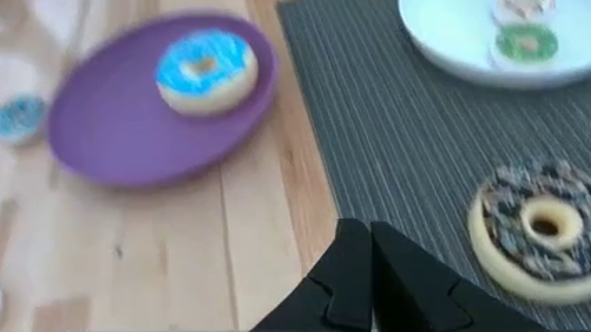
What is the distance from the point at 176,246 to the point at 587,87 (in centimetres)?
32.0

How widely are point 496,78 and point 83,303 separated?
326 millimetres

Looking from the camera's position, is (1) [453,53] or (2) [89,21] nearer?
(1) [453,53]

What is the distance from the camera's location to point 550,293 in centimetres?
22.4

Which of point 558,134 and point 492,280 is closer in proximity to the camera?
point 492,280

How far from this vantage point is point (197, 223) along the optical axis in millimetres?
320

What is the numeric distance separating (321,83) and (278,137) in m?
0.065

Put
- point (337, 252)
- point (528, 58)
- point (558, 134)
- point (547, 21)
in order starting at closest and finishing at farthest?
point (337, 252) < point (558, 134) < point (528, 58) < point (547, 21)

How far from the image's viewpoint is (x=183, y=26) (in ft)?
1.428

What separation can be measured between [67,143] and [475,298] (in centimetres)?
36.9

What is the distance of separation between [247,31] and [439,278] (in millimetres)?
366

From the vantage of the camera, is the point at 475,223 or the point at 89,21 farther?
the point at 89,21

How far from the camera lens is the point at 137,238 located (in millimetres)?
322

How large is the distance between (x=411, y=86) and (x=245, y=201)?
6.30 inches

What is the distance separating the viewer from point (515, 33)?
340 mm

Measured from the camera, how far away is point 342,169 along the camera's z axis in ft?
1.058

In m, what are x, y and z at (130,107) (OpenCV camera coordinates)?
(-0.142, -0.051, 0.400)

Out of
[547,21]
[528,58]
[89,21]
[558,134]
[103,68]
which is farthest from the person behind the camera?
[89,21]

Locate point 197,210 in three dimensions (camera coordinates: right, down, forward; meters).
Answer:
(-0.069, 0.032, 0.327)

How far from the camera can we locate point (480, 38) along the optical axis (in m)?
0.366

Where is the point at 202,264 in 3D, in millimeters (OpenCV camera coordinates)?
(-60, 65, 300)

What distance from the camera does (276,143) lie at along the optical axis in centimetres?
35.0

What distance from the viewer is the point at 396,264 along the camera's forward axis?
0.080 meters
